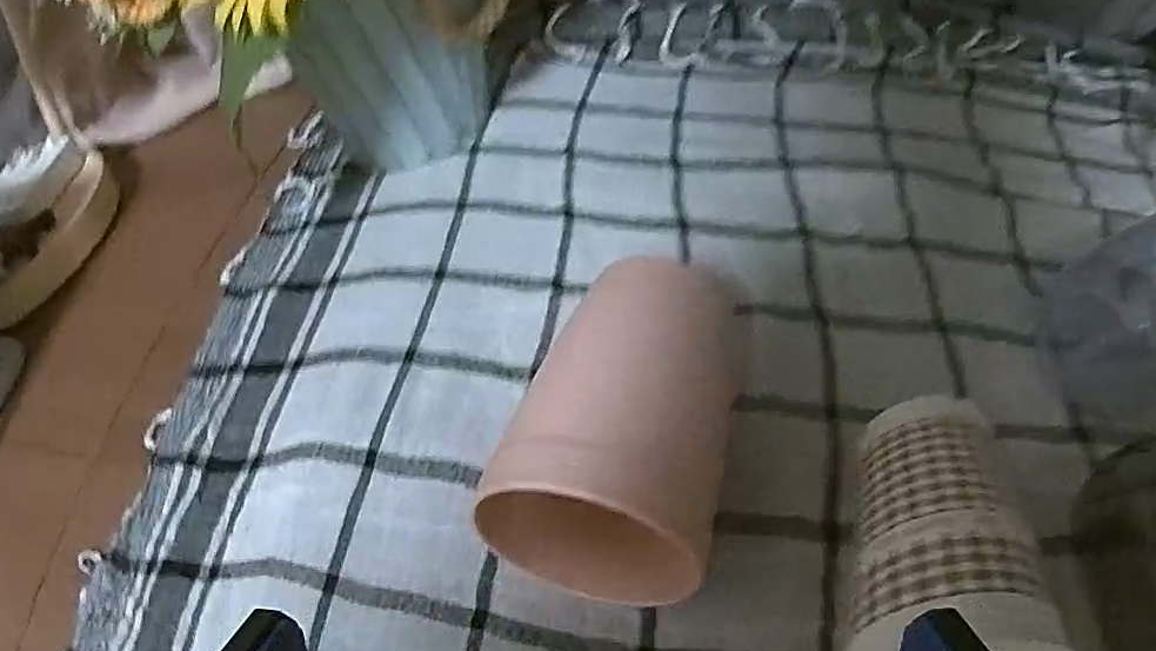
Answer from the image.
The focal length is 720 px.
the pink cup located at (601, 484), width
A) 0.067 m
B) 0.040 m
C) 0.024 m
A
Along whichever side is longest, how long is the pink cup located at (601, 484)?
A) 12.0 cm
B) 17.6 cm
A
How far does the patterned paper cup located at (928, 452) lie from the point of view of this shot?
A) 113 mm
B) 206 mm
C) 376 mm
B
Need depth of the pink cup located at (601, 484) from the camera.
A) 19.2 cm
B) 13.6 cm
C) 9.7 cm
A
